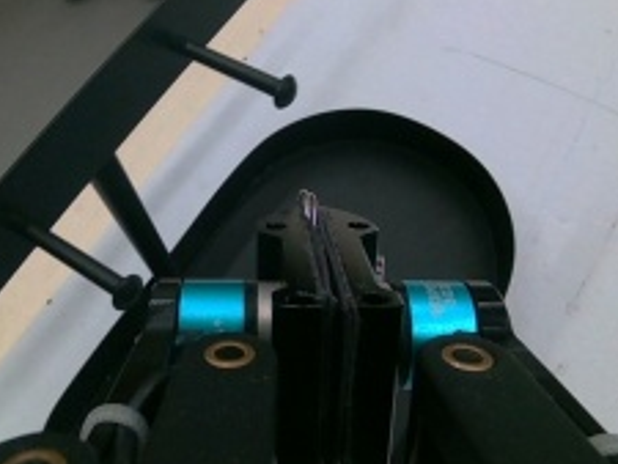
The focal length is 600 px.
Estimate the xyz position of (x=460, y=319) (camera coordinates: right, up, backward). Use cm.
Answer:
(2.1, -1.3, -8.7)

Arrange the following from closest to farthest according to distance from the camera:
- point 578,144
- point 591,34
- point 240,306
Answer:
point 240,306, point 578,144, point 591,34

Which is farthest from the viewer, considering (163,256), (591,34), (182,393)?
(591,34)

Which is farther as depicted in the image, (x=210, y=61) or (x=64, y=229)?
(x=64, y=229)

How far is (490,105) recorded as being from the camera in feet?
1.220

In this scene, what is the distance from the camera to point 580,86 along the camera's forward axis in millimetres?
375

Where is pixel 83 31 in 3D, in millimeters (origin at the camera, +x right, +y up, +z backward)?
(-511, 453, -1300)

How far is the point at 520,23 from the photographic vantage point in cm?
39.7

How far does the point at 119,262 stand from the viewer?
0.338 m

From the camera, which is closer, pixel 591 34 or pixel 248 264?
pixel 248 264

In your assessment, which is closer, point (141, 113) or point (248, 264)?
point (141, 113)

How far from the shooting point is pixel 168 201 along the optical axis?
35.3 centimetres

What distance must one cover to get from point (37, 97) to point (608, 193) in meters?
1.193

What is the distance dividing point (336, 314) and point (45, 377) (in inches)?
10.91

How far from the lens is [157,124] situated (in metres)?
0.385

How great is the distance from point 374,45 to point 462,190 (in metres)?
0.118

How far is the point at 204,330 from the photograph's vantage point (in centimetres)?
8.7

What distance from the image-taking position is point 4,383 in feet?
1.018

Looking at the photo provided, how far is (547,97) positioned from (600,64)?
1.63 inches

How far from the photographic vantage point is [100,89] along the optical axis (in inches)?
5.91

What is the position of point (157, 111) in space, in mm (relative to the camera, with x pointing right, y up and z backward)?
(-102, 81, -393)

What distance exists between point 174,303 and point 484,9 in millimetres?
375

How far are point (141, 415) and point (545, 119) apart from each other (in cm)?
34.8
